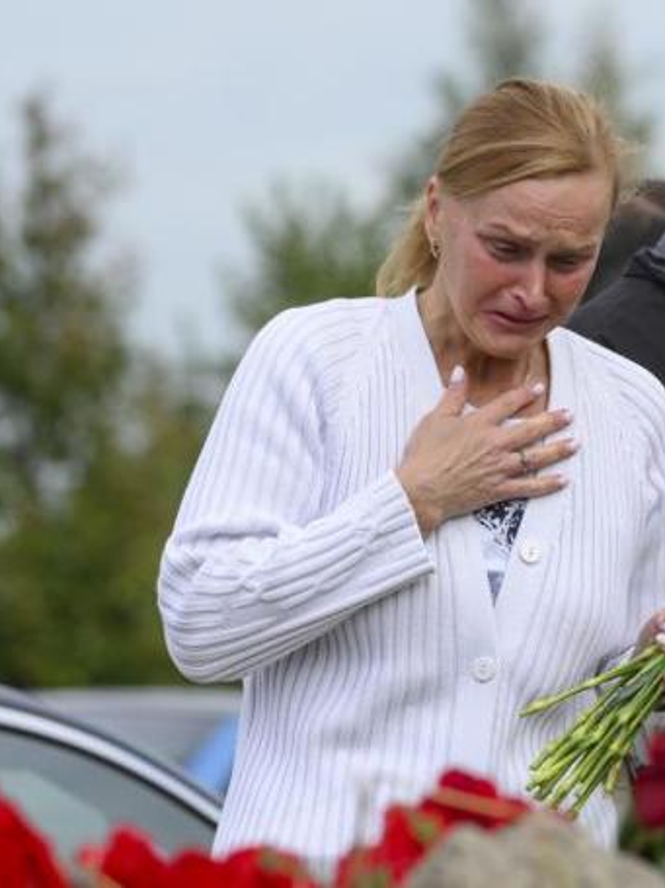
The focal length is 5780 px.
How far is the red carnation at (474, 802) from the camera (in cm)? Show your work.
Endpoints: (440, 776), (522, 817)
Actual span ≈ 8.6 cm
Span in the image = sqrt((522 - 440)^2 + (817 - 776)^2) = 92 px
Depth = focal length * actual span / span in the image = 5780 * 8.6 / 92 = 540.3 cm
